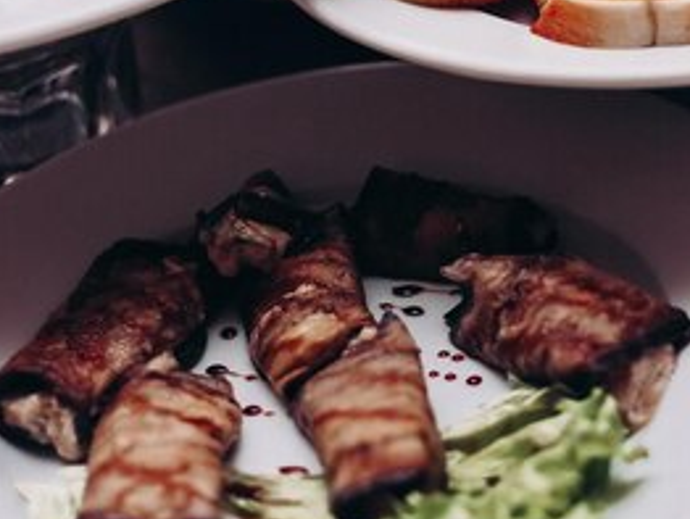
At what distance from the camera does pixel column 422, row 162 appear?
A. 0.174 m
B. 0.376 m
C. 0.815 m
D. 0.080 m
C. 0.815 m
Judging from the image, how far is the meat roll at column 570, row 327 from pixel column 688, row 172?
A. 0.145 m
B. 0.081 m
B. 0.081 m
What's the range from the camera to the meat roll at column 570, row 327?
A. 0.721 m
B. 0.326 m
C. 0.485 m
A. 0.721 m
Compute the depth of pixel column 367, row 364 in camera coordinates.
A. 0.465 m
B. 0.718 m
B. 0.718 m
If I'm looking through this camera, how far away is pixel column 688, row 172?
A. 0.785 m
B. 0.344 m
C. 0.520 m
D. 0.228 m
A. 0.785 m
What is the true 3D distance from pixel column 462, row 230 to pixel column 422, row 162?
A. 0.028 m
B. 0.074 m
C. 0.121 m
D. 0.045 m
D. 0.045 m
